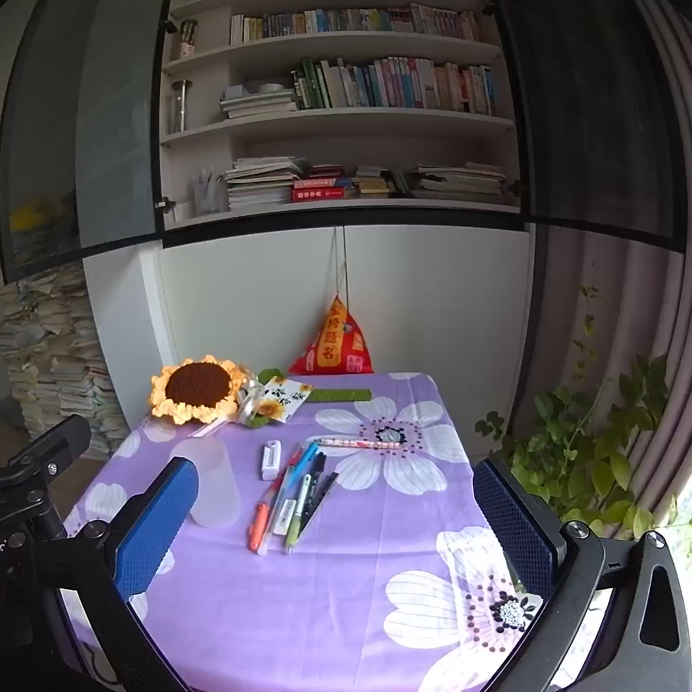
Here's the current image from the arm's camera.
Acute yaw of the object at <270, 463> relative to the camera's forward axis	7°
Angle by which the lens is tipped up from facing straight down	68°
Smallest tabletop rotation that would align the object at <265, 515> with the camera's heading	10°
